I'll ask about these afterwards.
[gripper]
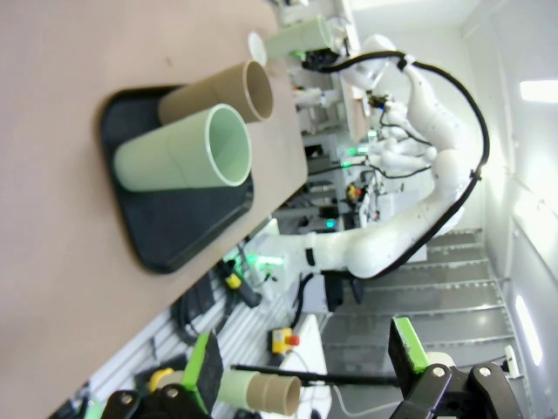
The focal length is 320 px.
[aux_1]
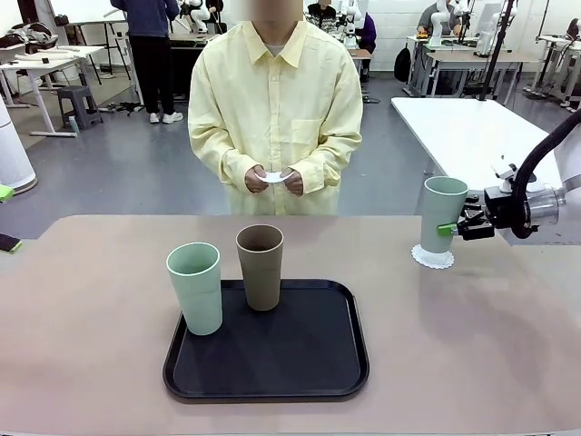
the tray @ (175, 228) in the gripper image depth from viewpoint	1.5 ft
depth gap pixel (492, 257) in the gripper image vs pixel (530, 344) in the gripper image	5.7 ft
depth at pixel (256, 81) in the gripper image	1.4 ft
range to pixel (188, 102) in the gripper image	1.3 ft
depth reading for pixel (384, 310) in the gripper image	13.3 ft
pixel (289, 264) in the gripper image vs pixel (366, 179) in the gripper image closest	Pixel (289, 264) in the gripper image
